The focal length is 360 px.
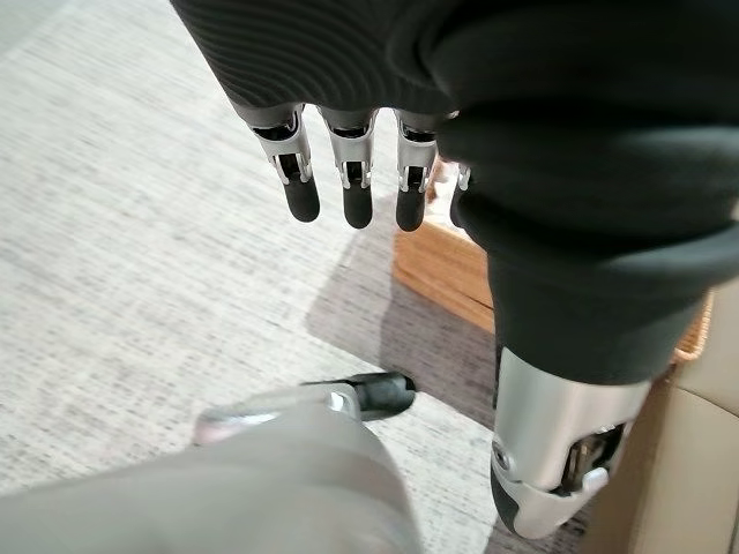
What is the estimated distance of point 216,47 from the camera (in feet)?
0.24

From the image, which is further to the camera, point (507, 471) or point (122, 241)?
point (122, 241)

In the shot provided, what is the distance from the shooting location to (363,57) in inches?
2.60

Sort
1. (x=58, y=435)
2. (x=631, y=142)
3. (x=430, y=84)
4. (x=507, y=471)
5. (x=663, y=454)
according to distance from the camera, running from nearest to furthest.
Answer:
1. (x=631, y=142)
2. (x=430, y=84)
3. (x=507, y=471)
4. (x=663, y=454)
5. (x=58, y=435)

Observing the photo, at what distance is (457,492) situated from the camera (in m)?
0.53

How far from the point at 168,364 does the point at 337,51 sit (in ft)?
1.92

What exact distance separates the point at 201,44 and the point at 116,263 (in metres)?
0.64

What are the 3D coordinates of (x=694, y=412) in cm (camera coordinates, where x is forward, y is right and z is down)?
(38.7, 34.5, 12.7)

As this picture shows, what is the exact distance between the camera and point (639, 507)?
1.205 ft

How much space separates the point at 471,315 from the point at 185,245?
49.2cm

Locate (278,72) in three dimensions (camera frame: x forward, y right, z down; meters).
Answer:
(0.077, -0.021, -0.048)

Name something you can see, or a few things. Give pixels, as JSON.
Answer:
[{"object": "basket", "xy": [445, 264]}]

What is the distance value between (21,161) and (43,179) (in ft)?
0.19

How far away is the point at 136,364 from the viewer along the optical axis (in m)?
0.54

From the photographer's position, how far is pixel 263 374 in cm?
55.3

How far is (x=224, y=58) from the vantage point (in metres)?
0.08

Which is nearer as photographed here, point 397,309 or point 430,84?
point 430,84

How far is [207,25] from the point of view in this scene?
0.07 m
